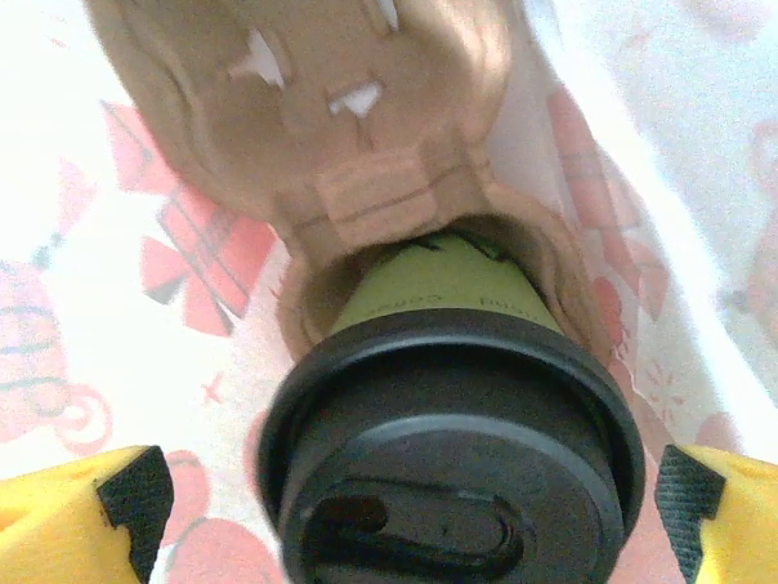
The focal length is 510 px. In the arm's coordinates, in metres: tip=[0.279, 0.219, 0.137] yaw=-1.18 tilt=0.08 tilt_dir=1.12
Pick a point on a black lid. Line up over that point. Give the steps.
Black lid: pixel (445, 445)
Spot straight below the gripper: (416, 468)
Offset right in the image ≈ 0.005 m
Offset up in the image ≈ 0.005 m
Image right, in the arm's axes = (cos(yaw), sin(yaw)) = (cos(-1.18), sin(-1.18)) = (0.381, -0.925)
Image up, in the arm's axes = (-sin(yaw), cos(yaw)) = (0.925, 0.381)
Move = offset right × image right + offset up × image up = 0.005 × (0.381, -0.925) + 0.005 × (0.925, 0.381) = (0.007, -0.003) m
Goal = tip + move = (0.279, 0.219) + (0.007, -0.003) = (0.286, 0.216) m
Length of the move = √(0.007² + (-0.003)²) = 0.008 m
Lined up before the move (within 0.02 m)? 0.008 < 0.02, so yes
